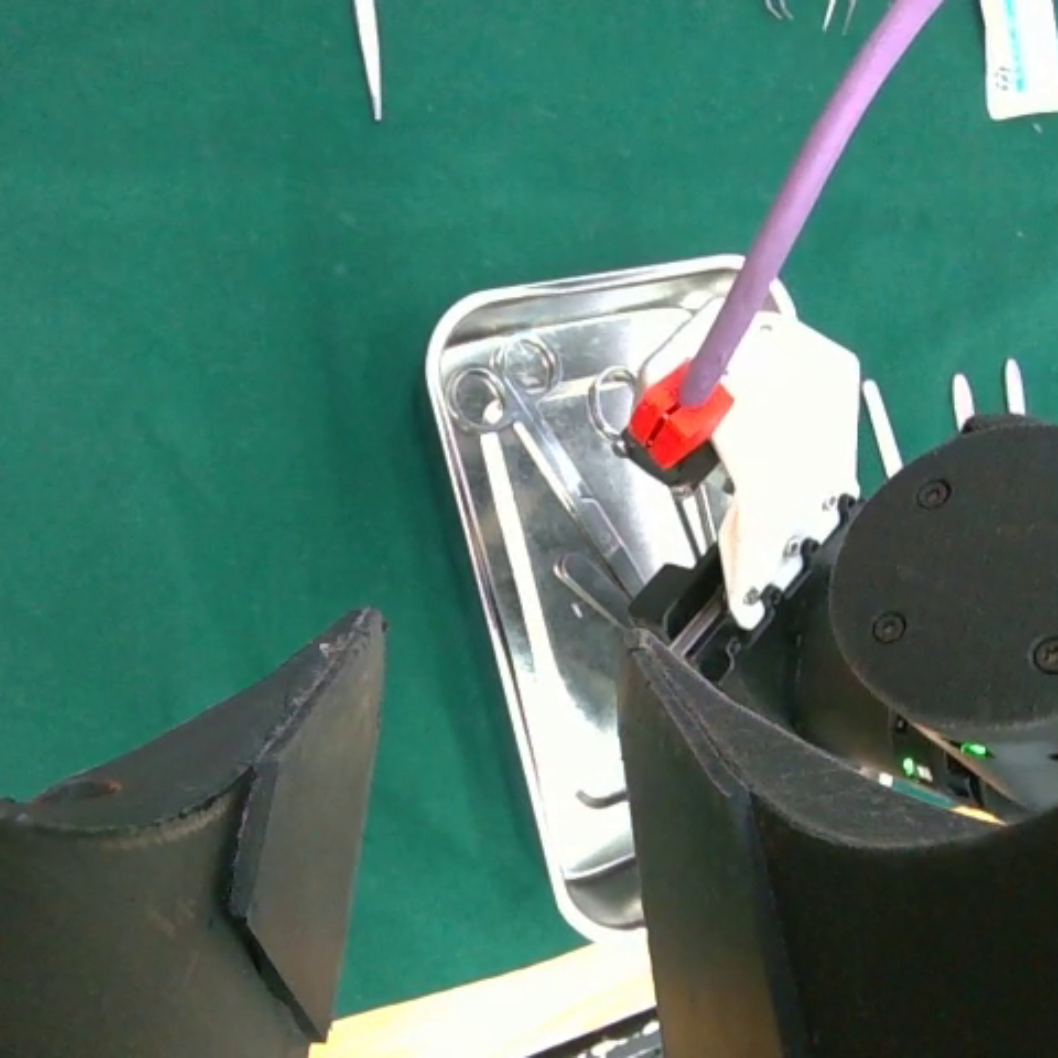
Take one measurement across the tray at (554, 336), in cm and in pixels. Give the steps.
True size ~ 22.7 cm
Edge pixels: (547, 868), (585, 279)
Size in the image = sqrt((585 - 547)**2 + (868 - 279)**2) = 590 px
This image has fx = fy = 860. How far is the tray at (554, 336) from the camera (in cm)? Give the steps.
Depth = focal length * true size / size in the image = 860 * 22.7 / 590 = 33.1 cm
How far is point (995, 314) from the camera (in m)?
0.449
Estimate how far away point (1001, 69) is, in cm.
45.6
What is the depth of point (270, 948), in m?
0.082
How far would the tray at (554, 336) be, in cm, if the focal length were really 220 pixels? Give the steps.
Depth = focal length * true size / size in the image = 220 * 22.7 / 590 = 8.5 cm
